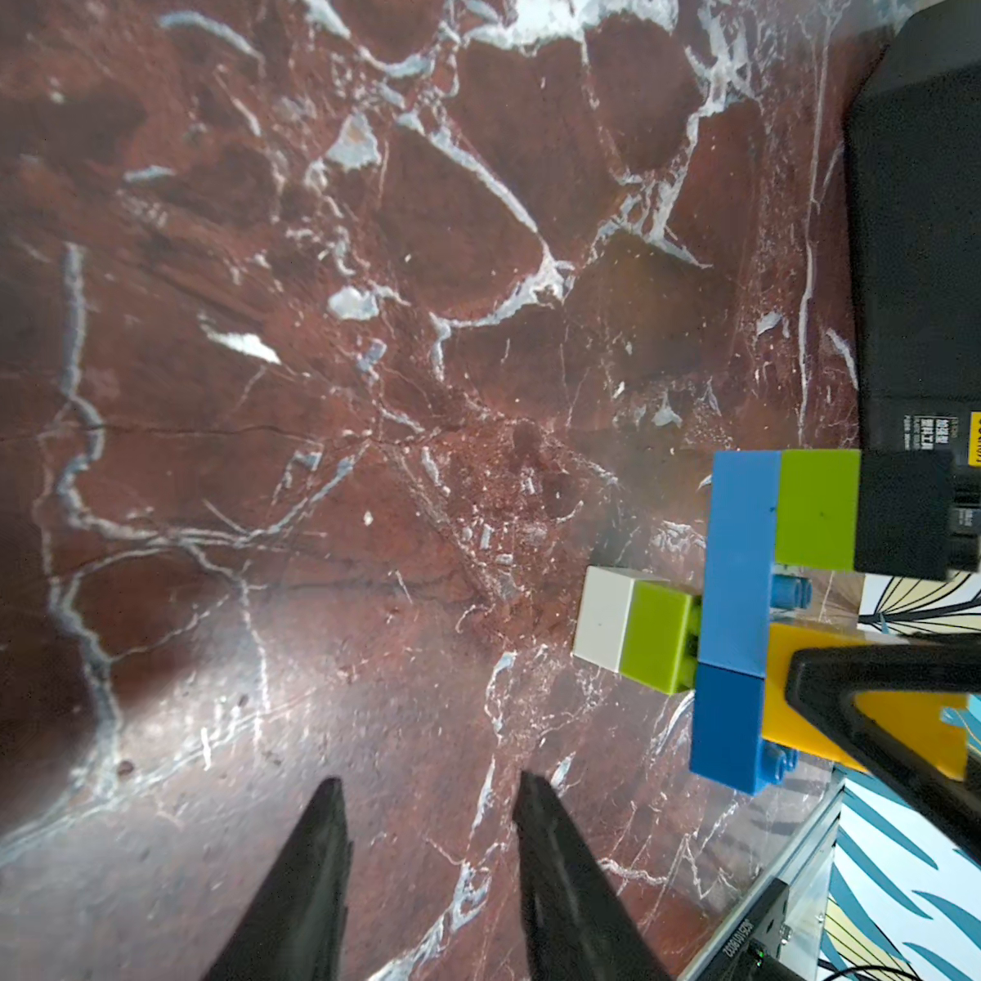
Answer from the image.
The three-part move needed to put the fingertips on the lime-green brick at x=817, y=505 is 11 centimeters to the right, 1 centimeter up and 8 centimeters forward.
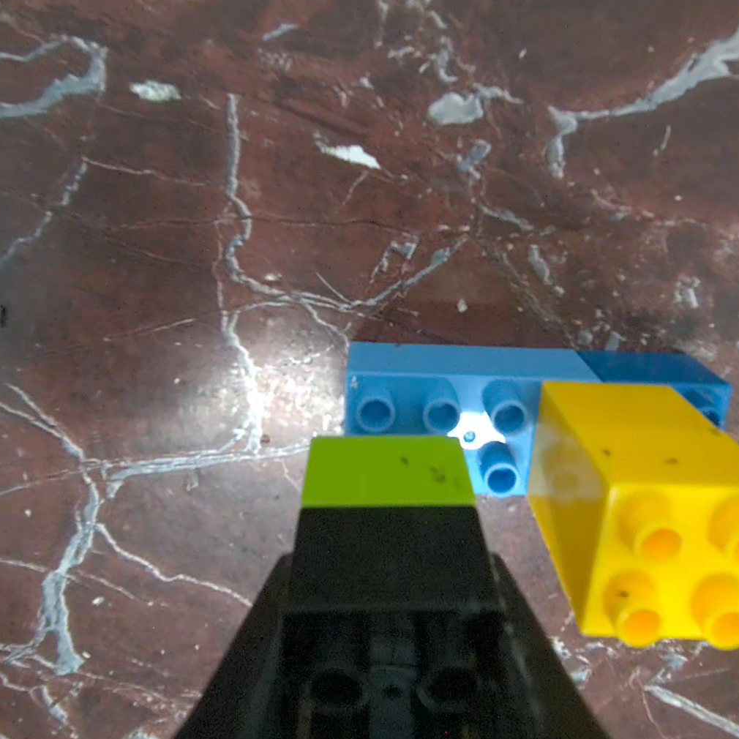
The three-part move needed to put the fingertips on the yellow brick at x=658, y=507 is 5 centimeters to the right, 2 centimeters up and 0 centimeters back.
